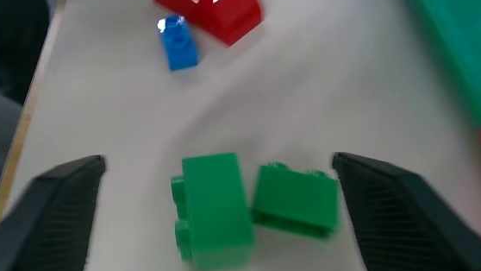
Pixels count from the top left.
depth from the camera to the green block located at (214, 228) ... 10.8 centimeters
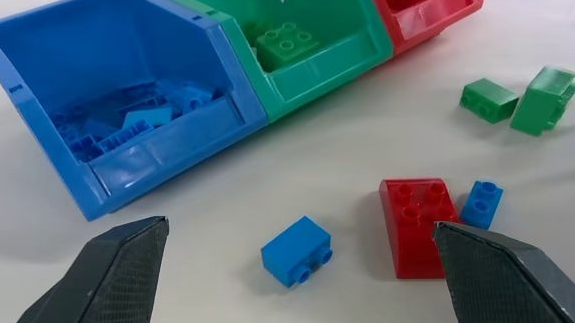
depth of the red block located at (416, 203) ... 20.6 centimeters
